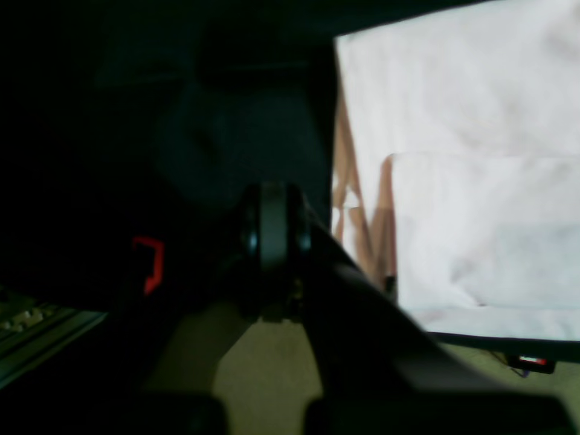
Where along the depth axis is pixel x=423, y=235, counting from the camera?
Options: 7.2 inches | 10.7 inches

7.2 inches

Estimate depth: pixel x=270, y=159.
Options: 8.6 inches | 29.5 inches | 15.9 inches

8.6 inches

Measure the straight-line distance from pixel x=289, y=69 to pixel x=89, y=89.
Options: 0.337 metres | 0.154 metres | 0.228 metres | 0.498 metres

0.154 metres

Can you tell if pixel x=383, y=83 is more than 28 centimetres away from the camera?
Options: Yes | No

No

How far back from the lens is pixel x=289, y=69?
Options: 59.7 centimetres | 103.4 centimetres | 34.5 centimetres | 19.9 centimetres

19.9 centimetres

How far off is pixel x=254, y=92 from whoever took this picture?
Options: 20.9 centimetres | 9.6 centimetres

20.9 centimetres

